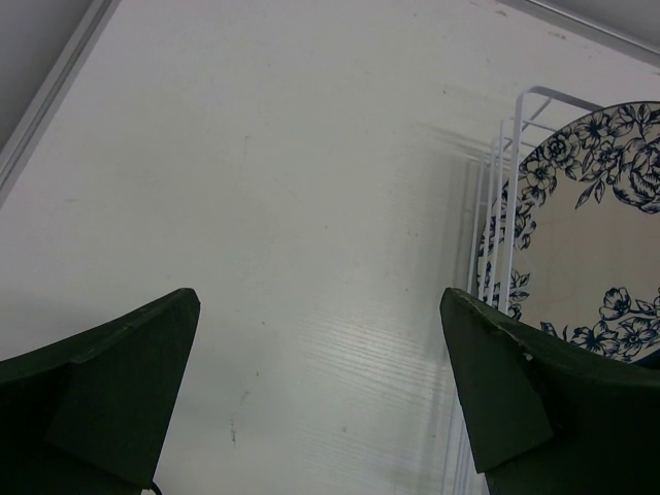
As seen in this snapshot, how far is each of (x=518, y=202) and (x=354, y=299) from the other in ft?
0.605

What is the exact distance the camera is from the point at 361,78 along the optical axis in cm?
44.9

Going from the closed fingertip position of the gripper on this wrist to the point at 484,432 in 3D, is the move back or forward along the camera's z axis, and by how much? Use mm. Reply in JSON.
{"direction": "back", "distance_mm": 41}

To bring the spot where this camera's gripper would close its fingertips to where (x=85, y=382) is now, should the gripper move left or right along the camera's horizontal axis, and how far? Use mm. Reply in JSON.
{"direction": "left", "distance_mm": 45}

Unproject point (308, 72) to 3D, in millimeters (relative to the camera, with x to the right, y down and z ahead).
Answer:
(-26, -198, 439)

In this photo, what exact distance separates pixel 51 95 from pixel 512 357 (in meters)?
0.473

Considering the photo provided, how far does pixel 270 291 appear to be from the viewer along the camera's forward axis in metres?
0.376

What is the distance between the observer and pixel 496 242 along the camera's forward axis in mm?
390

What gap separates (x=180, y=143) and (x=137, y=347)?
33.5cm

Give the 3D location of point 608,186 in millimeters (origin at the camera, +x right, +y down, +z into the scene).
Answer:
(210, -51, 303)

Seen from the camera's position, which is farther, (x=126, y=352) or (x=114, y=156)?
(x=114, y=156)

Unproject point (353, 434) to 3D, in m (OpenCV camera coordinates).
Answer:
(0.018, 0.161, 0.357)

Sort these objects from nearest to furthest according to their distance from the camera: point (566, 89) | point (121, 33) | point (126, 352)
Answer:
point (126, 352) < point (121, 33) < point (566, 89)

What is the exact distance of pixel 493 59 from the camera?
0.488 metres

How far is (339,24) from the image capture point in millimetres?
462

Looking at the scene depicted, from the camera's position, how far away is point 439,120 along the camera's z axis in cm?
45.3

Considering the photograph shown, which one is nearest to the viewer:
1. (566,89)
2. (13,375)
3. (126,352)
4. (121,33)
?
(13,375)

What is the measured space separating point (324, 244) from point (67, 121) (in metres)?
0.274

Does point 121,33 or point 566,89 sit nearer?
point 121,33

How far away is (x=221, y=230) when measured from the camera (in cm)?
38.2

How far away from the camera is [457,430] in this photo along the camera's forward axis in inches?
14.69

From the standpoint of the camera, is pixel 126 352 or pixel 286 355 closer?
pixel 126 352

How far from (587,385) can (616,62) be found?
2.056 feet

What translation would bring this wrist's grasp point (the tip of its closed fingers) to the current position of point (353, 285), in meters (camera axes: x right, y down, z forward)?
(0.026, 0.014, 0.241)

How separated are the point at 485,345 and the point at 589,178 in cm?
28.4

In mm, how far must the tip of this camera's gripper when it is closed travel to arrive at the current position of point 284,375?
233

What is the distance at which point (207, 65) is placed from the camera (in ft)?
1.381
